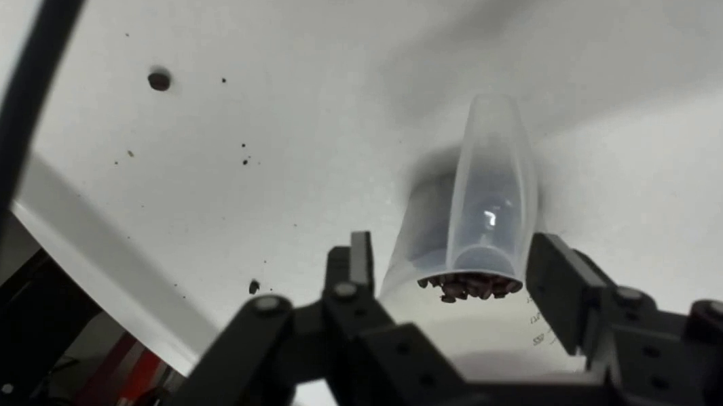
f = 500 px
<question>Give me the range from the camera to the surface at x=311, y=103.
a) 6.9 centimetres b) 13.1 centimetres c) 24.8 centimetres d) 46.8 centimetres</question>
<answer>c</answer>
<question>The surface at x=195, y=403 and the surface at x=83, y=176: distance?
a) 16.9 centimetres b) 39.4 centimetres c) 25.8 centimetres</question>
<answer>c</answer>
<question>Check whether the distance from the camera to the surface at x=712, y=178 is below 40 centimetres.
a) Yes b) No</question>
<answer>a</answer>
